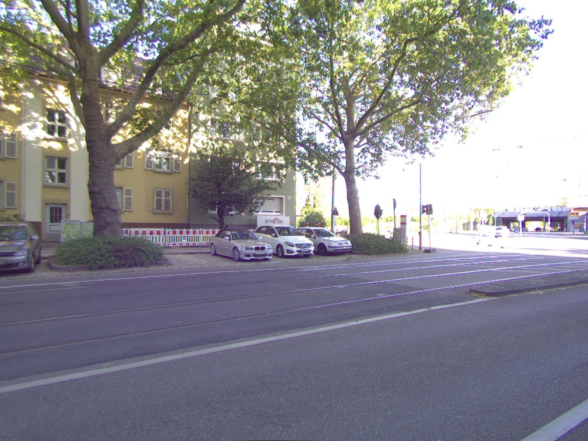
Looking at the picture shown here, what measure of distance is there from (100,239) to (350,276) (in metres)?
9.39

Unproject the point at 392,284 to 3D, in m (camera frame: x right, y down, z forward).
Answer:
(2.28, 1.44, 8.52)

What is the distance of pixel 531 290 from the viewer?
323 inches

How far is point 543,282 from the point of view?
8.92 metres

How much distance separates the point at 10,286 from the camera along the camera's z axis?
779 centimetres

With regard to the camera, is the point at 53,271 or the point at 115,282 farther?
the point at 53,271

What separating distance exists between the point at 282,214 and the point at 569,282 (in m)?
23.4

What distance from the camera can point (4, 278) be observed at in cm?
937

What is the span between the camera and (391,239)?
70.6ft

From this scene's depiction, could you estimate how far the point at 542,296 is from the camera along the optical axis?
7.68 meters

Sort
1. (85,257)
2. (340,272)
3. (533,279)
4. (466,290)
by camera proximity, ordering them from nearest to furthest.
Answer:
(466,290), (533,279), (340,272), (85,257)

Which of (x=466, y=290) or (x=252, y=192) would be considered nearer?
(x=466, y=290)

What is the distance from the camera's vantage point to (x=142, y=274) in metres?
9.77

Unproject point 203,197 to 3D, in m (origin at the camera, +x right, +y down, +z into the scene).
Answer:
(-6.45, -1.59, 25.36)

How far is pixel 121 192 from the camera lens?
24948 millimetres

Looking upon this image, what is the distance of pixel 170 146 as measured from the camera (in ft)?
88.6

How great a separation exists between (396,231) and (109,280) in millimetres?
17079

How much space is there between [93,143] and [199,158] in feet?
46.9

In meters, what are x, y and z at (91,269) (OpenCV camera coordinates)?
(-6.86, 1.58, 11.96)

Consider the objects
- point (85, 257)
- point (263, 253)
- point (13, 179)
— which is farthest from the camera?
point (13, 179)

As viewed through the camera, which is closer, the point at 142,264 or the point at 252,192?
the point at 142,264

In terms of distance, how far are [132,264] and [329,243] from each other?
987cm

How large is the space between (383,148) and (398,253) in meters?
9.60
